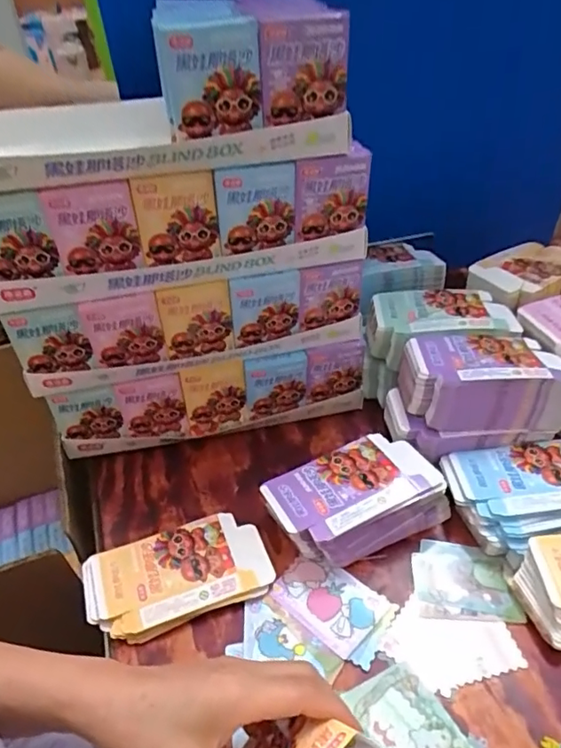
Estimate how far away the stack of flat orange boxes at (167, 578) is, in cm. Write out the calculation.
Opposite edges: (85, 611), (266, 549)
True size ≈ 16.9 cm
Size in the image = √((266 − 85)² + (611 − 549)²) = 191 px
Focal length ≈ 540 px
Distance = focal length × true size ÷ size in the image = 540 × 16.9 ÷ 191 = 47.8 cm
